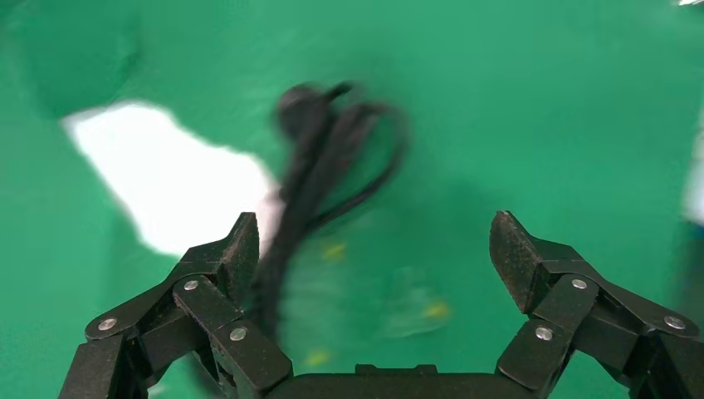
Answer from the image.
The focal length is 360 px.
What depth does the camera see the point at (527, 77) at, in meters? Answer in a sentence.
From the lens, the point at (527, 77) is about 0.205 meters away.

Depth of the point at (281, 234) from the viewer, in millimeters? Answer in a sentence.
The point at (281, 234) sits 209 millimeters from the camera.

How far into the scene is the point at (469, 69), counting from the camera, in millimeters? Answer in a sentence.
The depth of the point at (469, 69) is 208 millimeters.

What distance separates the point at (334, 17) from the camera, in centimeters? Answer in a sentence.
Looking through the camera, the point at (334, 17) is about 21.9 centimeters away.

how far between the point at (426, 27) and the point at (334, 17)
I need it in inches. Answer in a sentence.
Measured point to point, the point at (426, 27) and the point at (334, 17) are 2.2 inches apart.

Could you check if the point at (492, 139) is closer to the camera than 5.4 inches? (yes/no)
No.

